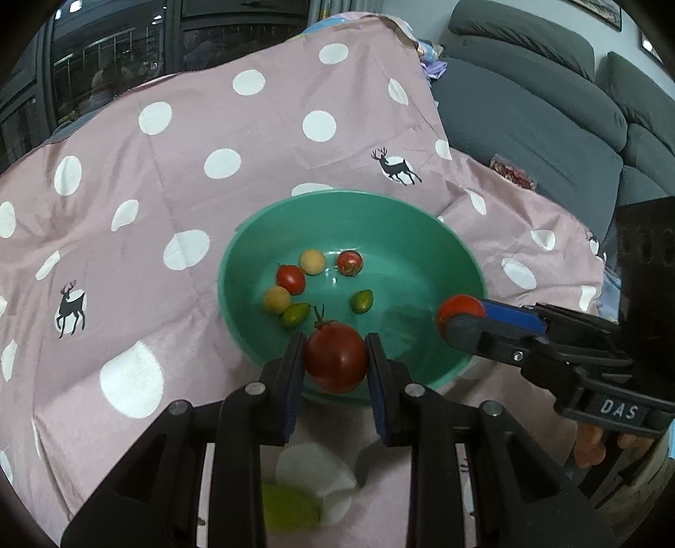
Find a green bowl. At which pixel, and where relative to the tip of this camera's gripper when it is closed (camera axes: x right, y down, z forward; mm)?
(447, 236), offset (103, -72, 96)

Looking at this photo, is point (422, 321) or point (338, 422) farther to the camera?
point (422, 321)

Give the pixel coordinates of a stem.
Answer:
(321, 322)

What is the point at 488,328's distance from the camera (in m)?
0.102

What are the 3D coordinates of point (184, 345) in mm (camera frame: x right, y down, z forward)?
(-130, 59, 186)

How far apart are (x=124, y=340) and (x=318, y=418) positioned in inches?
8.41

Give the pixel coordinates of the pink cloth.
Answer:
(168, 177)

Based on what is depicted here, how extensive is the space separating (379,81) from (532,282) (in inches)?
19.11

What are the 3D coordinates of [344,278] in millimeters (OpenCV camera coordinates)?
(6, 2, 278)

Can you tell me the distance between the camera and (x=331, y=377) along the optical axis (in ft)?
0.322

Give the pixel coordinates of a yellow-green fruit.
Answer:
[289,508]

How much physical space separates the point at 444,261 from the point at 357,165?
0.308m

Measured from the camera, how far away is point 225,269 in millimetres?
174

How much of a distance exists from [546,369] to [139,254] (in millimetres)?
409

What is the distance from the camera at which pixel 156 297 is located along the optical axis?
0.778 ft

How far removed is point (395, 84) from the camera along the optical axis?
0.437 m

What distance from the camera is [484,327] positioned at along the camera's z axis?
10.3 centimetres

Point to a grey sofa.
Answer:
(548, 118)

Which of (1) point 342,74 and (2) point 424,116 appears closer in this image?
(1) point 342,74

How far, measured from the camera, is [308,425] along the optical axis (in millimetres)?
154

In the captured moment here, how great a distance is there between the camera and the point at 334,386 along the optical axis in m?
0.100

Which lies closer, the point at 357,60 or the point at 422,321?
the point at 422,321
